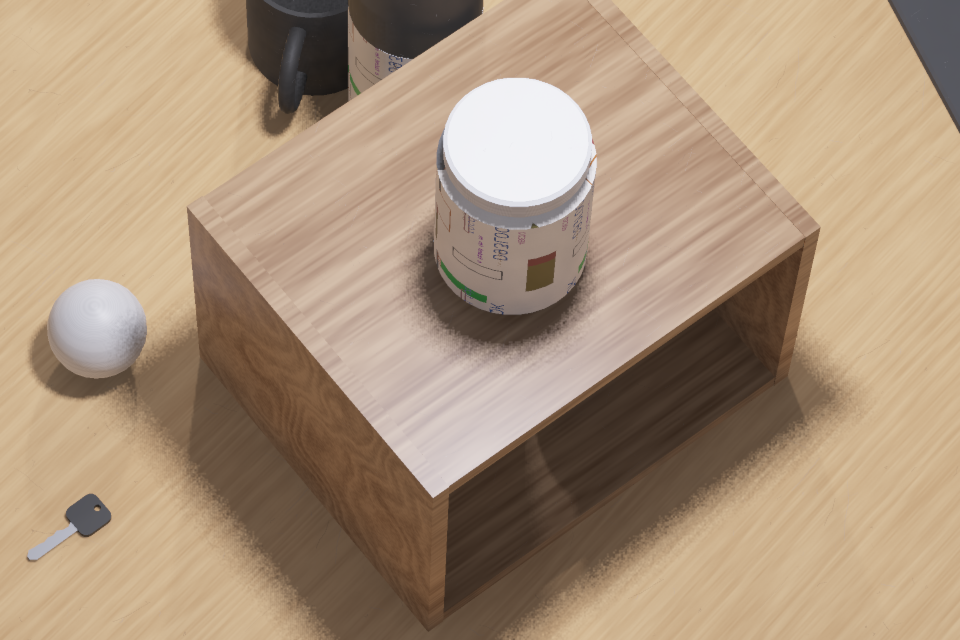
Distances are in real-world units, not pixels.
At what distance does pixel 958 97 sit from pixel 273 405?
0.467 metres

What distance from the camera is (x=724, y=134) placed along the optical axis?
206.1 cm

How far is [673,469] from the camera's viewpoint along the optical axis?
2.168 meters

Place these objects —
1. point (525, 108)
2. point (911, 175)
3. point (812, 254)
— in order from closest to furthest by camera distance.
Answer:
1. point (525, 108)
2. point (812, 254)
3. point (911, 175)

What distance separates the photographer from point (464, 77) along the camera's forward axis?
2.074 meters

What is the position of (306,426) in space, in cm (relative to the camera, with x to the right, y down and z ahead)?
(-9.5, 5.8, 208.4)

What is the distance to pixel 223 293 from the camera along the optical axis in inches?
81.52

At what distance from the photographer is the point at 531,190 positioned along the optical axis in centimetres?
190.5

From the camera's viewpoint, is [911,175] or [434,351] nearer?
[434,351]

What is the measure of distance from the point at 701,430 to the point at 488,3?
0.314 meters

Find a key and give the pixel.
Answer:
(79,523)

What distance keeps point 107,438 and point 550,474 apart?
253 millimetres

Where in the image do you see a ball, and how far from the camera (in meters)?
[97,328], 2.139 meters

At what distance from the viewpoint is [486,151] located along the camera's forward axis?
1.915 meters

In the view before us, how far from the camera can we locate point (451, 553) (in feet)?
6.984

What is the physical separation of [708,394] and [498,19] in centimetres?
25.6

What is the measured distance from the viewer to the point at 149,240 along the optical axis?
2226 millimetres

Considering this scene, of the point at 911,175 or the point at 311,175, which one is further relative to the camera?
the point at 911,175

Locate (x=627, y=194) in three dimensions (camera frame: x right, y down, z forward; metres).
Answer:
(0.079, -0.067, 2.043)
